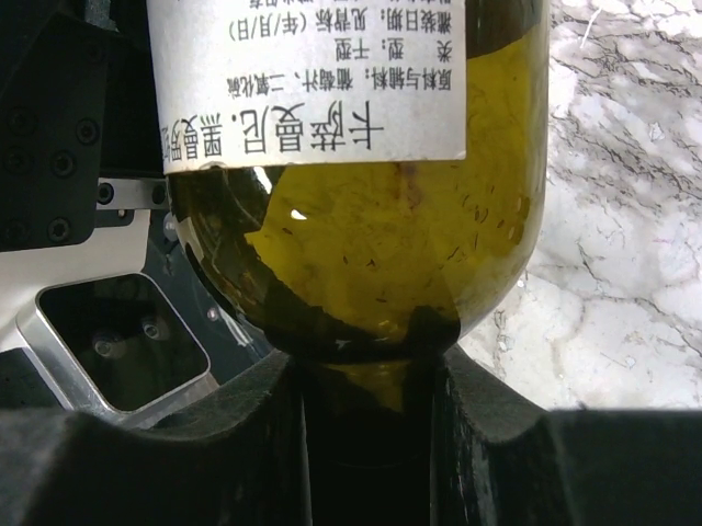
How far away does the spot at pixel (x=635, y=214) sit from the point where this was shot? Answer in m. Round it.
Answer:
~0.28 m
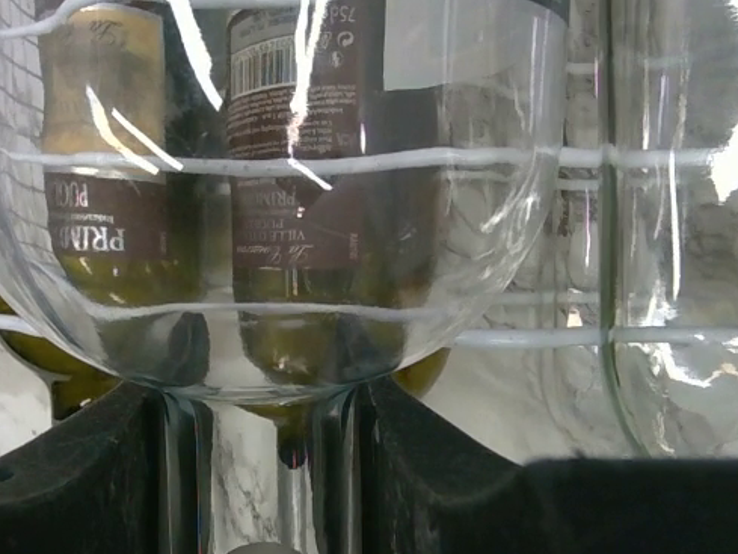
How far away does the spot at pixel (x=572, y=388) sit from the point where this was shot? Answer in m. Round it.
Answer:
~0.25 m
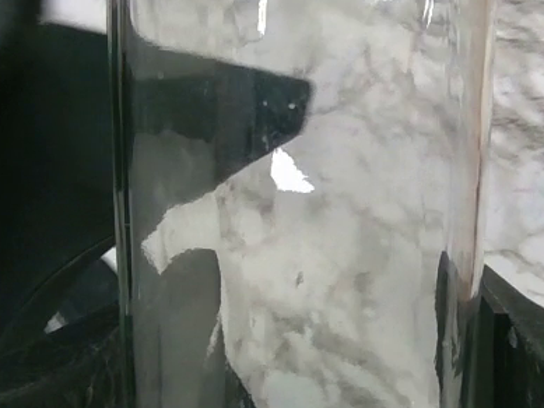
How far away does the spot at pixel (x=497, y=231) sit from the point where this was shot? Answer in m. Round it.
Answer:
~0.35 m
